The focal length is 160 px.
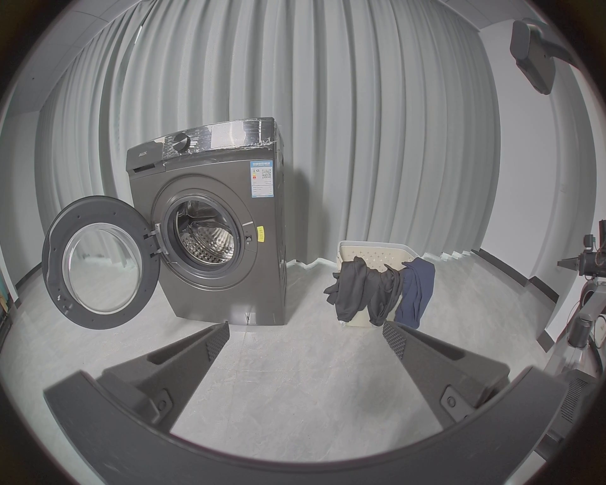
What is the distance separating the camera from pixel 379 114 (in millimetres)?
861

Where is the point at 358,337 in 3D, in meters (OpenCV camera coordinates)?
(0.258, 0.448, 0.673)

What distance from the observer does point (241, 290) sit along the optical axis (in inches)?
24.77

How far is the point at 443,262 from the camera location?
127.3 centimetres

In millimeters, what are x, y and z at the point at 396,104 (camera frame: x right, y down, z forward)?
(636, -928, 813)

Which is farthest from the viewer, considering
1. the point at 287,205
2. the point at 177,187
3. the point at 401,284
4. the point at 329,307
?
the point at 287,205

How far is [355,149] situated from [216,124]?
0.880 metres

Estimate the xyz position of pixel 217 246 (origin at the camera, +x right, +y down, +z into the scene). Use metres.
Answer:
(-0.478, 0.029, 0.856)

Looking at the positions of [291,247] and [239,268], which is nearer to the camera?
[239,268]

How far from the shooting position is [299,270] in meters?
1.208

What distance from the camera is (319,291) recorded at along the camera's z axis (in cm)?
99.3

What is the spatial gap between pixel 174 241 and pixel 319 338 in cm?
75.9

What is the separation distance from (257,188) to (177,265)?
48.2cm

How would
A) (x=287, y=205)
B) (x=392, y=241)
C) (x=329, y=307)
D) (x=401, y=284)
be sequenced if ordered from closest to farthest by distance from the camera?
(x=401, y=284) → (x=329, y=307) → (x=287, y=205) → (x=392, y=241)

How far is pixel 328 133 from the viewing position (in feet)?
3.142

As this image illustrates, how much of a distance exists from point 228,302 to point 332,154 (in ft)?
3.422

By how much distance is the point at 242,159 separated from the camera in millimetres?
440

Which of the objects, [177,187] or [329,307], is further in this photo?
[329,307]

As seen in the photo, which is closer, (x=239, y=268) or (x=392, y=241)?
(x=239, y=268)

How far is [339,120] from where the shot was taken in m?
0.884

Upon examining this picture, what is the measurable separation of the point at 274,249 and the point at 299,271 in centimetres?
67.0

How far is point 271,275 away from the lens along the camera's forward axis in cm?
60.4

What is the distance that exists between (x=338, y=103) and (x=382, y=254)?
0.969 m
